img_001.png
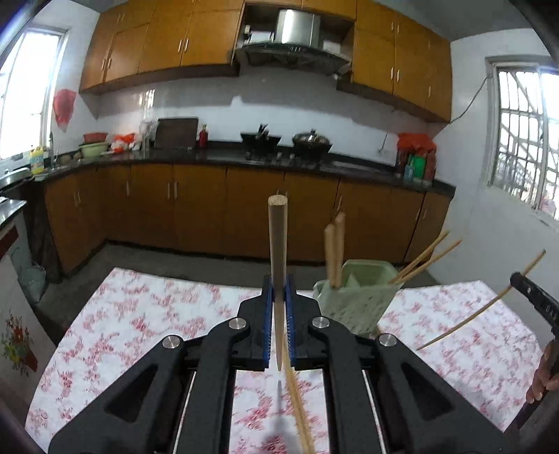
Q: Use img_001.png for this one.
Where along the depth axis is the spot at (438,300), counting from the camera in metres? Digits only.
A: 0.45
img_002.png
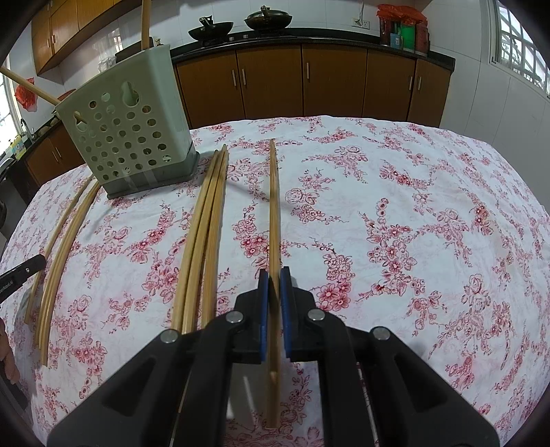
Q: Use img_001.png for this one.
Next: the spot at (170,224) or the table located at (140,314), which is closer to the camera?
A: table located at (140,314)
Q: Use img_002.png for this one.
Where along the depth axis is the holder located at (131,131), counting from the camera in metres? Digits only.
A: 0.15
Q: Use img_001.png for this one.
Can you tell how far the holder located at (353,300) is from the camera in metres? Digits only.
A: 0.28
